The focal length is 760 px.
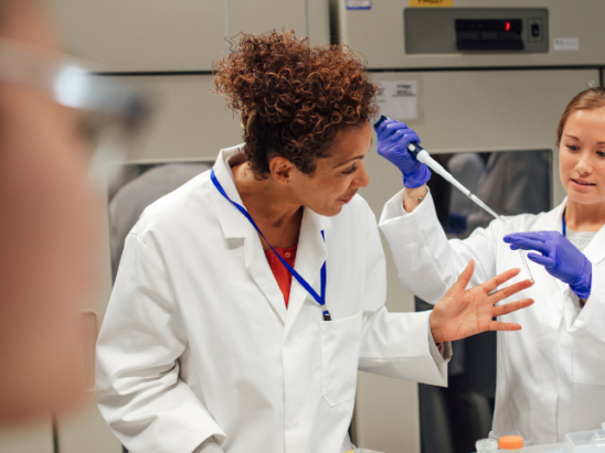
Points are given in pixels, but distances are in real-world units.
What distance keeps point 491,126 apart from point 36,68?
2021 millimetres

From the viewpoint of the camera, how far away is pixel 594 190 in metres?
1.71

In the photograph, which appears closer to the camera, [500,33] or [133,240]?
[133,240]

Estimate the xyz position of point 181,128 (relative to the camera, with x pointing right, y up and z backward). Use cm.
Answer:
(-33, 27, -218)

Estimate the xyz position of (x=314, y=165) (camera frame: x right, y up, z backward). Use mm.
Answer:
(24, 117, -1473)

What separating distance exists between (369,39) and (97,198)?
1893 mm

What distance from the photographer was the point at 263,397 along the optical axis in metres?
1.47

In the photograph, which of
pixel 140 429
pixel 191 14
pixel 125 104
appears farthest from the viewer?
pixel 191 14

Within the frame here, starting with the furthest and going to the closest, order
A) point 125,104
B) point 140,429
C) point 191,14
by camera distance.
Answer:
point 191,14, point 140,429, point 125,104

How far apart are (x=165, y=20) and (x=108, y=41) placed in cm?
16

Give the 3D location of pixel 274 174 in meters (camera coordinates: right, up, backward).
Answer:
(-0.05, 0.10, -1.53)

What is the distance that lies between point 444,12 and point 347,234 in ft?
2.99

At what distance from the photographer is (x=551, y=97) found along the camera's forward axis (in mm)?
2253

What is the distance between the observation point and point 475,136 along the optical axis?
2.23m

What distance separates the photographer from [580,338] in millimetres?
1542

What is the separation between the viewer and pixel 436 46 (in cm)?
221

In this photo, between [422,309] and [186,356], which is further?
[422,309]

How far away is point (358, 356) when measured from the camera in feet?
5.29

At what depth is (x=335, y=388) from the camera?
1.53 m

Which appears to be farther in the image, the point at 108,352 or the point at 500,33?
the point at 500,33

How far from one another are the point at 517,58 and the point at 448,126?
30 centimetres

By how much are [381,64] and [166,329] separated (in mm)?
1101

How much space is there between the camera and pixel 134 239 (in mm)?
1504
